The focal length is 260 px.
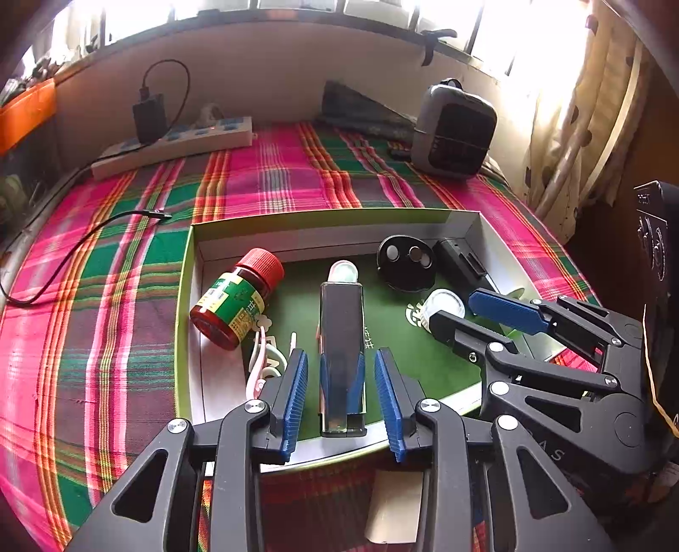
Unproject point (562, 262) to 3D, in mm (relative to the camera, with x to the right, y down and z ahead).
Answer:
(318, -38, 271)

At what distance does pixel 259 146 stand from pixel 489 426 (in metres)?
0.37

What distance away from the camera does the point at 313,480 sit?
0.343 feet

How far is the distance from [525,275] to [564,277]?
0.16m

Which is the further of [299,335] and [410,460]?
[299,335]

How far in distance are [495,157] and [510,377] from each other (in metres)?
0.66

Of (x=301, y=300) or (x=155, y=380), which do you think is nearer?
(x=155, y=380)

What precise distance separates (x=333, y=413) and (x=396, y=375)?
0.04 metres

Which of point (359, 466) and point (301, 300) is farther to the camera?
point (301, 300)

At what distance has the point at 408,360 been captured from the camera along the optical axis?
0.15 metres

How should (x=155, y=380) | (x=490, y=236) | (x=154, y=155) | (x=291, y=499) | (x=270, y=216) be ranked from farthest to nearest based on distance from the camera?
(x=154, y=155) > (x=490, y=236) > (x=270, y=216) > (x=155, y=380) > (x=291, y=499)

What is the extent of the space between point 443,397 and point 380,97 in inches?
18.97

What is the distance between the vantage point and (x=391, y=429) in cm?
7.9

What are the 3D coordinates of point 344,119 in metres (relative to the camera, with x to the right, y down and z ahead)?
(0.010, -0.295, 0.388)

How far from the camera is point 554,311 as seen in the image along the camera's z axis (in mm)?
118

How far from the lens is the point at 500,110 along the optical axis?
42.6 centimetres

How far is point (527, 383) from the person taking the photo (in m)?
0.08

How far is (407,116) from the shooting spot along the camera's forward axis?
37.4 centimetres

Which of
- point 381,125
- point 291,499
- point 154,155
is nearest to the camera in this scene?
point 291,499

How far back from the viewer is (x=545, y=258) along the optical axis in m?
0.26

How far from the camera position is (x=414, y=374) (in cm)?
14.7

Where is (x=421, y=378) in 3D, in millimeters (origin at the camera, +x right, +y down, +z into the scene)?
(49, 54, 146)

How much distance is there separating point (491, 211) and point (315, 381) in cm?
31.9
